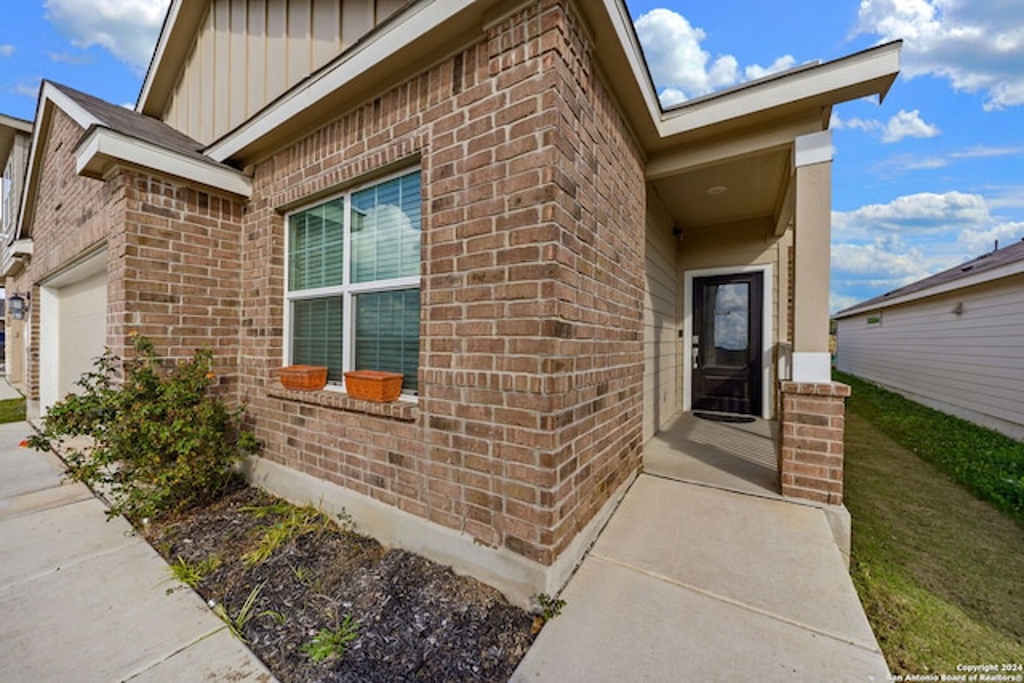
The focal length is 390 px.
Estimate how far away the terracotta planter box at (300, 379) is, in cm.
309.0
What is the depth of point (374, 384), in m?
2.595
